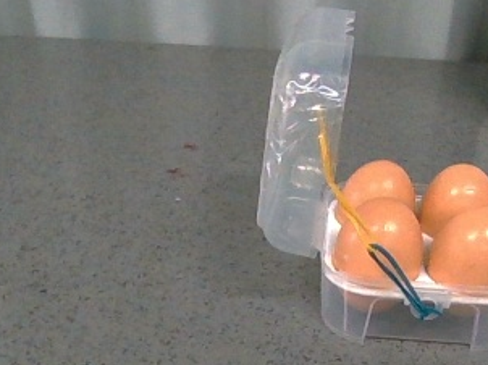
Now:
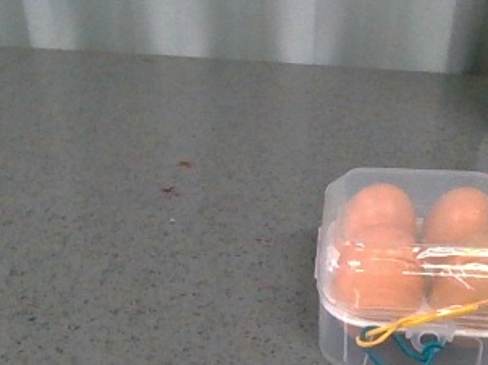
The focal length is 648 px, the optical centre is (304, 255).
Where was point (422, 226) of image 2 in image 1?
[421, 202]
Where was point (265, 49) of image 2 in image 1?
[267, 37]
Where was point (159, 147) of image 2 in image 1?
[164, 131]
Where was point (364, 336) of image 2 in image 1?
[364, 303]
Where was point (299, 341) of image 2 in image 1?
[302, 311]
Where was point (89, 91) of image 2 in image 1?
[94, 77]
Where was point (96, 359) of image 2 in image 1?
[105, 327]
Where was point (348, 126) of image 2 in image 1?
[349, 111]
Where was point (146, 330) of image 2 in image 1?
[153, 301]
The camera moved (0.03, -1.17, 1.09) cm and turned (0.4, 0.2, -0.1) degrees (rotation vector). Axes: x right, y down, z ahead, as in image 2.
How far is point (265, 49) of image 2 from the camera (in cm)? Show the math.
Match in image 1: (267, 37)
Lens distortion: small
Without the rotation = (267, 37) rotated by (-0.4, -0.2, 0.1) degrees = (265, 42)
Parallax in y = 42 - 49 = -7 px, too small to triangulate
Depth ~ 73.6 cm
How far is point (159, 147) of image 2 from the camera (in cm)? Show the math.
Match in image 1: (164, 131)
Lens distortion: small
Without the rotation = (164, 131) rotated by (-0.4, -0.2, 0.1) degrees = (162, 135)
Parallax in y = 135 - 147 = -12 px
Pixels from centre = 135 - 255 = -120 px
Depth = (focal length * move down - pixels from centre * move ahead) / parallax = (648 * (-1.17) - (-120) * 1.09) / (-12) = (-758.16 - (-130.8)) / (-12) = -627.36 / (-12) = 52.3 cm
